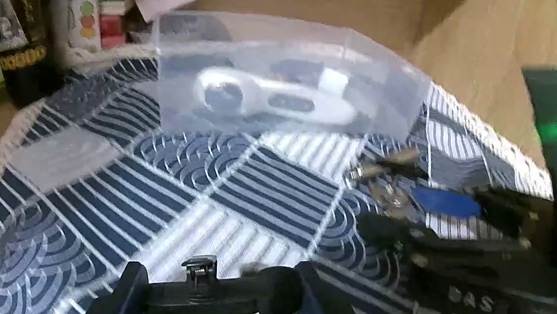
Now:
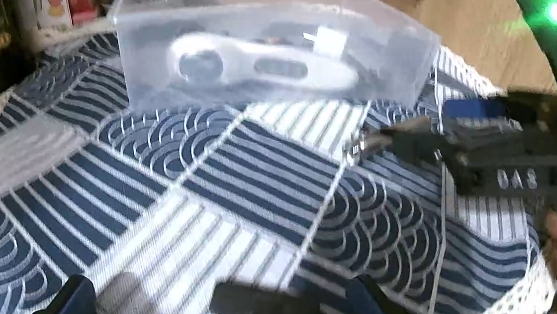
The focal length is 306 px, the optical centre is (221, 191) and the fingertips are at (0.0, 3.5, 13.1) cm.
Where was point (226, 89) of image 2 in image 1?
[243, 118]
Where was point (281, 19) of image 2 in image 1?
[291, 57]
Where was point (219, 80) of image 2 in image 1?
[237, 110]
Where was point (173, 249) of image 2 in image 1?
[203, 247]
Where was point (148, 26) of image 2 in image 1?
[175, 56]
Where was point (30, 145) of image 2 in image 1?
[67, 152]
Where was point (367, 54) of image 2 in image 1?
[366, 92]
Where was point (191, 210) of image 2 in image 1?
[217, 216]
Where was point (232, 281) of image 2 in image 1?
[253, 273]
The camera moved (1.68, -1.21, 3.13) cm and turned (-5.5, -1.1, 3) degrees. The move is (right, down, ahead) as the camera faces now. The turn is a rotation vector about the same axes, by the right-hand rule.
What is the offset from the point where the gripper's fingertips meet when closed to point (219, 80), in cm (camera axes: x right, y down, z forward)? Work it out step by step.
Match in image 1: (237, 110)
Lens distortion: too large to triangulate
Depth by eye ≈ 19.5 cm
Right of the camera ≈ -0.2 cm
Down from the camera ≈ -7.4 cm
Offset = (right, down, depth) - fingertips = (-0.2, -7.4, 19.5) - (0.0, 3.5, 13.1) = (-0.2, -10.9, 6.4) cm
Between the fingers? no
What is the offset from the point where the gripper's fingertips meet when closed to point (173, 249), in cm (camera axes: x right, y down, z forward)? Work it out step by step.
Match in image 1: (203, 247)
Lens distortion: small
Without the rotation = (203, 247) rotated by (5.5, 1.1, -3) degrees = (211, 218)
Shift in x = 211 - 173 = 38 px
Pixels from centre = 211 - 221 = -10 px
Depth = (focal length · move right - pixels from centre · move ahead) / shift = (306 · 1.68 - (-10) · 3.13) / 38 = (514.08 - (-31.3)) / 38 = 545.38 / 38 = 14.4 cm
Right of the camera = (x - centre x) · depth / focal length = (173 - 221) · 14.4 / 306 = -2.3 cm
Down from the camera = (y - centre y) · depth / focal length = (249 - 191) · 14.4 / 306 = 2.7 cm
Offset = (right, down, depth) - fingertips = (-2.3, 2.7, 14.4) - (0.0, 3.5, 13.1) = (-2.3, -0.8, 1.3) cm
Between the fingers? maybe
